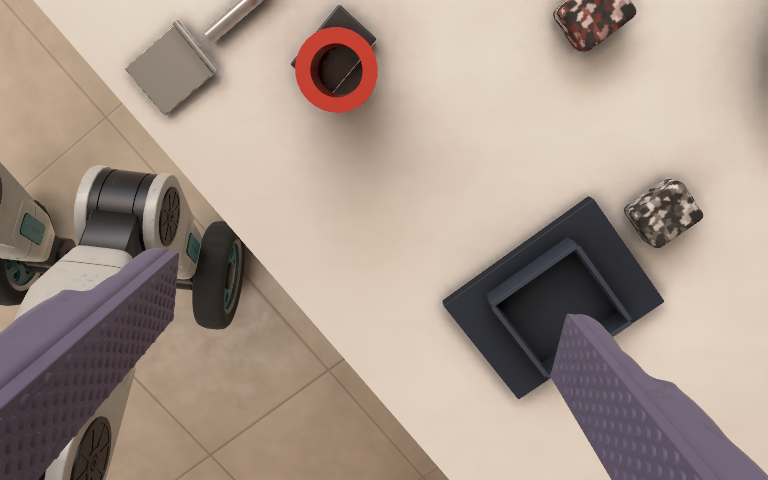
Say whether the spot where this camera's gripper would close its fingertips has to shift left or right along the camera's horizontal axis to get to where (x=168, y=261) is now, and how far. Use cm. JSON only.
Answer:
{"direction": "left", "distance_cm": 6.2}

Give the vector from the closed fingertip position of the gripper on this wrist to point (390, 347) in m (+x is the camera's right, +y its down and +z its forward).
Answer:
(0.009, 0.050, 0.226)

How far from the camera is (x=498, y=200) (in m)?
0.406

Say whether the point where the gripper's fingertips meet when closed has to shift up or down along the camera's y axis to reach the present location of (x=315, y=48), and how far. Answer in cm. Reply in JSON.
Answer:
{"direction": "up", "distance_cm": 12.6}

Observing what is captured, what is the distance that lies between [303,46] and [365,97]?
42mm

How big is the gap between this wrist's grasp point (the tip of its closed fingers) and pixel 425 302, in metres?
0.221

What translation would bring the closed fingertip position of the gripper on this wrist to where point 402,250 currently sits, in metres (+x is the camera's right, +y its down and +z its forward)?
(0.017, -0.018, 0.207)

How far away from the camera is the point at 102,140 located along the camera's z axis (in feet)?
4.042

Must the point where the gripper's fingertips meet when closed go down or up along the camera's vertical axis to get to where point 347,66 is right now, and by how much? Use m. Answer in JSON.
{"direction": "up", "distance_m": 0.130}

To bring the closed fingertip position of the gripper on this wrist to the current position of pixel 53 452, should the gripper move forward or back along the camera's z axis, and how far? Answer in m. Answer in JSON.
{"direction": "back", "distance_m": 0.079}

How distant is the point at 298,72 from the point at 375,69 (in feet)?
0.134

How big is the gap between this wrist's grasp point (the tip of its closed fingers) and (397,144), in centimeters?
20.8

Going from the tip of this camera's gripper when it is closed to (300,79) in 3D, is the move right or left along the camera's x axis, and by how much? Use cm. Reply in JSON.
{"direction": "left", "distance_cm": 4.0}

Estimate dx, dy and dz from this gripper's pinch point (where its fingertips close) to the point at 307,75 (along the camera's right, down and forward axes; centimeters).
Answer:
(-3.6, -11.3, 12.2)

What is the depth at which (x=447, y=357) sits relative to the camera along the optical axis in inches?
17.14

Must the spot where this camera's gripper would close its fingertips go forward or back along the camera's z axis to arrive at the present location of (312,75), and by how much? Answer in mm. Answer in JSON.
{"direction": "forward", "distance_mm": 130}

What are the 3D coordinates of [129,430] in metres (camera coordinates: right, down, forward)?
(-0.580, 0.434, 1.405)

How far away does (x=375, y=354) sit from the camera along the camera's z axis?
434mm

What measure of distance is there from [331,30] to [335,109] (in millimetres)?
41

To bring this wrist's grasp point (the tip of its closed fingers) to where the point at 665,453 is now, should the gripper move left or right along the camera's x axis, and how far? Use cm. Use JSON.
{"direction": "right", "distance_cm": 6.6}
